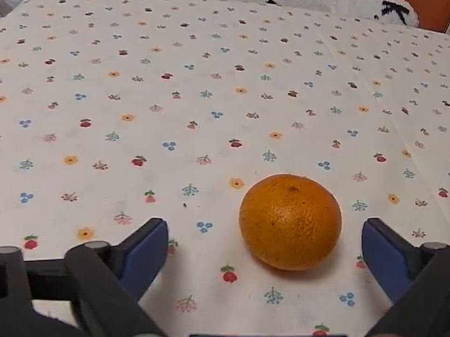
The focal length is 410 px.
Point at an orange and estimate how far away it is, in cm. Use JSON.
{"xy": [291, 218], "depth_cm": 15.8}
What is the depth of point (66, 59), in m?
0.273
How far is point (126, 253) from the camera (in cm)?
11.4
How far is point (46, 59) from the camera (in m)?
0.267
